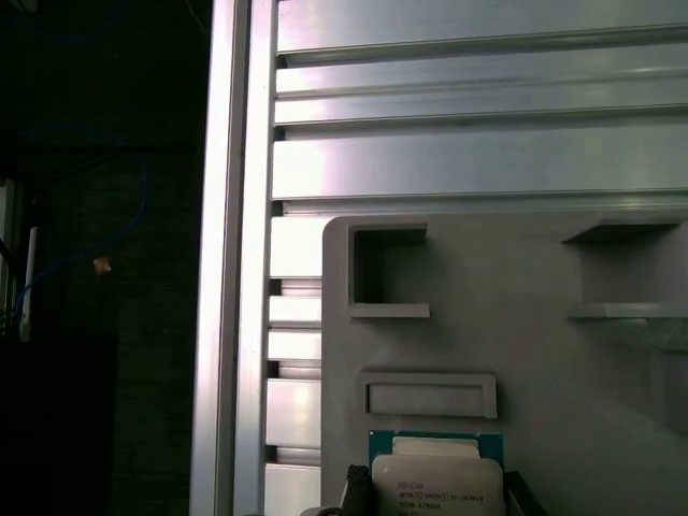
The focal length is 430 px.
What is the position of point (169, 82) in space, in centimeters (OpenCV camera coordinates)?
(-45.7, -47.6, 110.9)

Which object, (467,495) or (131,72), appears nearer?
(467,495)

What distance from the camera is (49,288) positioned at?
1075 millimetres

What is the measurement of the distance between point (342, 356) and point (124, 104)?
119.5 centimetres

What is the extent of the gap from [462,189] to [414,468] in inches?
5.11

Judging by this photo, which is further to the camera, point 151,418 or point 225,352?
point 151,418

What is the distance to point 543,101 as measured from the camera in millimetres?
199

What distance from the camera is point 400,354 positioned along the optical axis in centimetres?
17.3

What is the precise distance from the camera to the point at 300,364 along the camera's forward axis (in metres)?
0.200

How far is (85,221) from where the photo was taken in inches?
42.85

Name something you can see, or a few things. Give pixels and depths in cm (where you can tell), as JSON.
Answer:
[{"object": "cpu", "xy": [435, 473], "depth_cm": 11.0}, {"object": "worktop", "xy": [452, 161], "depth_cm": 20.0}, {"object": "fixture plate", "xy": [538, 367]}]

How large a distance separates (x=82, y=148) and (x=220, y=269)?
1145mm

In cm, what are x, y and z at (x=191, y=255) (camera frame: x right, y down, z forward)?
(-37.6, -2.0, 105.5)

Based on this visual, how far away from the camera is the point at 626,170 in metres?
0.193

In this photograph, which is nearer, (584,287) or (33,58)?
(584,287)

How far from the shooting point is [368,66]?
0.686 feet

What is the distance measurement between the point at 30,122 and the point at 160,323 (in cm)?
66.8

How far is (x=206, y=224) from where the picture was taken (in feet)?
0.685
